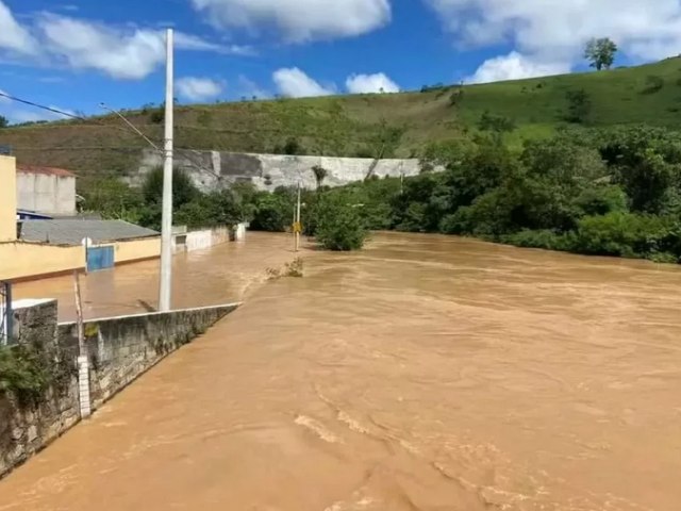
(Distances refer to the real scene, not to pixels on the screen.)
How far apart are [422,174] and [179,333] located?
55301 mm

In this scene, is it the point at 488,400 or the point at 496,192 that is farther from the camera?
the point at 496,192

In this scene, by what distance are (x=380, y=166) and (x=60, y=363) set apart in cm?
7062

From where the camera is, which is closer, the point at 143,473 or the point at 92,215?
the point at 143,473

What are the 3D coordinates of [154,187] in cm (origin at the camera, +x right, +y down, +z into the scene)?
(-1626, -592, 5716)

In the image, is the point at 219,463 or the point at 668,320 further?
the point at 668,320

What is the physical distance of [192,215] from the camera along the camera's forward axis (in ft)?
148

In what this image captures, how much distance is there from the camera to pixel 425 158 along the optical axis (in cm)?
7444

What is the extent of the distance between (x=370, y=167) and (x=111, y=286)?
59142 millimetres

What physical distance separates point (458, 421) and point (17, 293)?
1328 cm

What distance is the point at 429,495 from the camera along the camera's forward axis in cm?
690

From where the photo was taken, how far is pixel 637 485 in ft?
23.6

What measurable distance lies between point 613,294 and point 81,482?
1993 cm

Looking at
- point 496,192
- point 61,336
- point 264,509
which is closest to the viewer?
point 264,509

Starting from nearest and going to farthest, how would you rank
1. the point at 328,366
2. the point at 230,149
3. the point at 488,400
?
the point at 488,400
the point at 328,366
the point at 230,149

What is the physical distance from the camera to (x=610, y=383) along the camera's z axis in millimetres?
11141

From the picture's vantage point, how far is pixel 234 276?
24938mm

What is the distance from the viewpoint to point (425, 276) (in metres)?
26.8

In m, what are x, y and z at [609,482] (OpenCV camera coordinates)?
(2.97, 2.51, 7.21)

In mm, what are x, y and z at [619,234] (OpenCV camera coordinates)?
(16327, -1213, 38156)

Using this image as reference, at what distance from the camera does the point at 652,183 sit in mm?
42469

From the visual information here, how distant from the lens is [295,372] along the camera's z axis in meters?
11.4

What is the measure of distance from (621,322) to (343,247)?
22.5 meters
